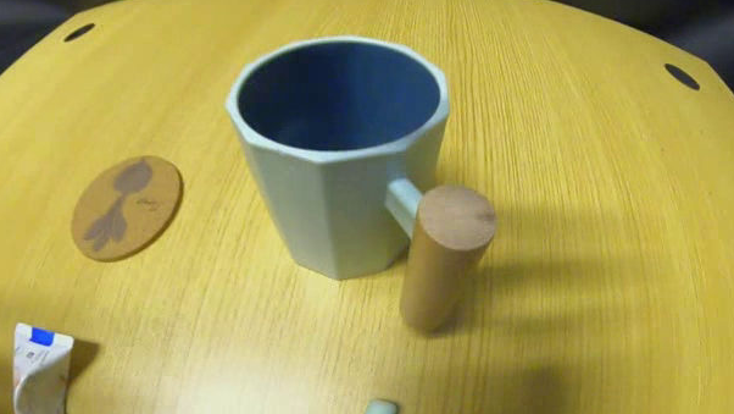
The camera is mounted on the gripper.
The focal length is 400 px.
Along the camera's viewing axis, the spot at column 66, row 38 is 42.8 cm out.
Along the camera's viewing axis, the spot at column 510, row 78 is 30.1 cm out.
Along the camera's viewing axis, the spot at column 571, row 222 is 21.4 cm out.
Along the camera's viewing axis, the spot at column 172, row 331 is 17.3 cm out.
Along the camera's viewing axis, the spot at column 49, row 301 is 17.9 cm out.
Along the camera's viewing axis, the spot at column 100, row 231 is 20.6 cm out.
